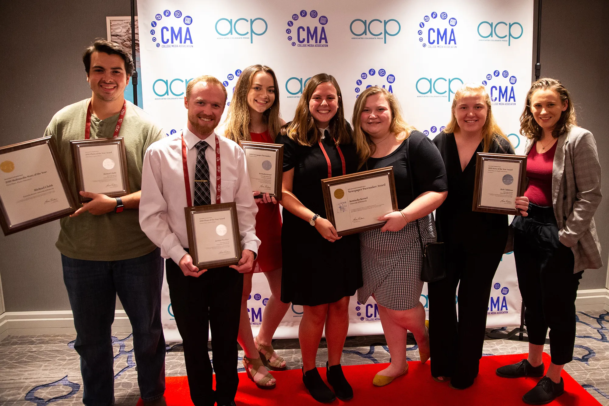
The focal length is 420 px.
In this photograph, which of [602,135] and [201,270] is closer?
[201,270]

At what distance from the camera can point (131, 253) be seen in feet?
7.44

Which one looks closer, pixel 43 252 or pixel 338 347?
pixel 338 347

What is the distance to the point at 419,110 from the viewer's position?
331 centimetres

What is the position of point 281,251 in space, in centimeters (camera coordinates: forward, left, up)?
(279, 15, -32)

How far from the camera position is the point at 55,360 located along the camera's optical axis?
321 cm

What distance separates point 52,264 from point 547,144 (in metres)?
3.98

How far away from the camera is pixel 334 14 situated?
3184mm

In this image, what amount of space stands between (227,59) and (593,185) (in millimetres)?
2573

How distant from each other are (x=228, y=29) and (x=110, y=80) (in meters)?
1.21

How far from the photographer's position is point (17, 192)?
6.63ft

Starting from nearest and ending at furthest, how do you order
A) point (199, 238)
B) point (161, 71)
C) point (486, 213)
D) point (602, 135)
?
point (199, 238) → point (486, 213) → point (161, 71) → point (602, 135)

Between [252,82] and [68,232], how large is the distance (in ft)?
4.45

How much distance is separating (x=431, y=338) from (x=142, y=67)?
282 centimetres

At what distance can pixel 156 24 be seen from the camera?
3084 mm

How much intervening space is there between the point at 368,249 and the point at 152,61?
6.91ft

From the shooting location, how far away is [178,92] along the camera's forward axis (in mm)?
3143

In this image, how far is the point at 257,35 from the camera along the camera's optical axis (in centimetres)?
316

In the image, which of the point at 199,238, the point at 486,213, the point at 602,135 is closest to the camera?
the point at 199,238

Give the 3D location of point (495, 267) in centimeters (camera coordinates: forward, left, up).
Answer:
(256, -118, -40)

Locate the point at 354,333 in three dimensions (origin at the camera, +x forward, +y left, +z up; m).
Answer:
(3.51, -0.42, -1.10)

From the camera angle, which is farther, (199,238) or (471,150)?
(471,150)

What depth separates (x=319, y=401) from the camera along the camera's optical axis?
254cm
